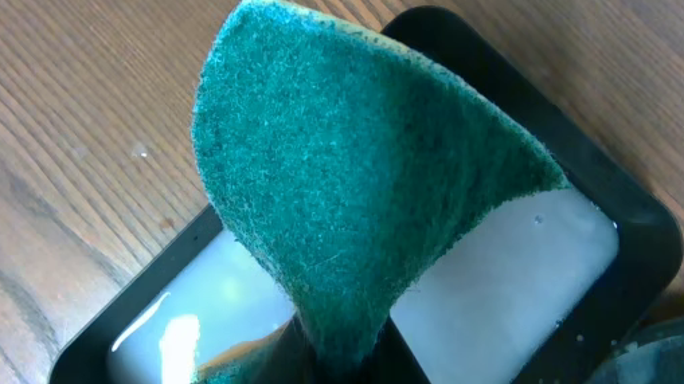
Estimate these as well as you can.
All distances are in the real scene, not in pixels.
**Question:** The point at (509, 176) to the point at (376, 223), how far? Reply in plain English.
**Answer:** My estimate is 2.7cm.

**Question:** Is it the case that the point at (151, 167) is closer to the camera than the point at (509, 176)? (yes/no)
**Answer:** No.

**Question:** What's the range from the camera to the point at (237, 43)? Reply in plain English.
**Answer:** Estimated at 7.8cm.

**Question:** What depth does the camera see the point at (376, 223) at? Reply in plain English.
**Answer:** 7.6cm from the camera.

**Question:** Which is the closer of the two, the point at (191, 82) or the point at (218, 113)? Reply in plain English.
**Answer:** The point at (218, 113) is closest.

